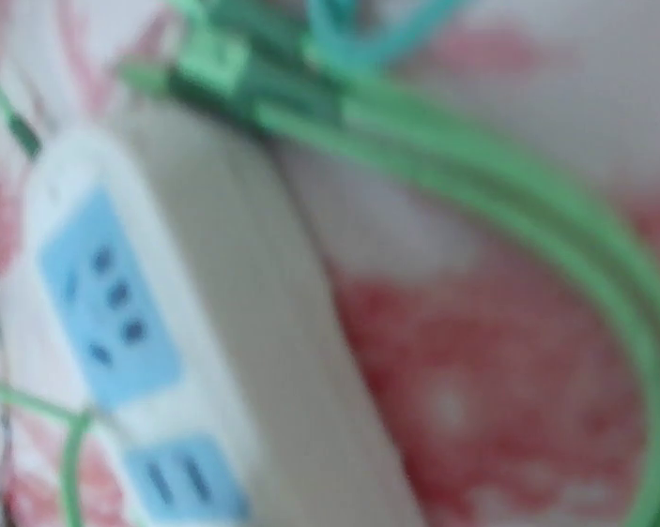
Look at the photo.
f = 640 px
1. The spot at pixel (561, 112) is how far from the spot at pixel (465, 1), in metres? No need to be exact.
0.02 m
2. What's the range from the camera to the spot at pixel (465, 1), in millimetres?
79 mm
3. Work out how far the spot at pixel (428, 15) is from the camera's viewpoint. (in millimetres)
82 mm
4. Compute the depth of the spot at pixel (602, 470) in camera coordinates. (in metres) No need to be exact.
0.08 m
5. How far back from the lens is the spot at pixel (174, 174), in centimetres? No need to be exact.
9 cm
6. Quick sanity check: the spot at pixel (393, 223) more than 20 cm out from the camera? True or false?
false
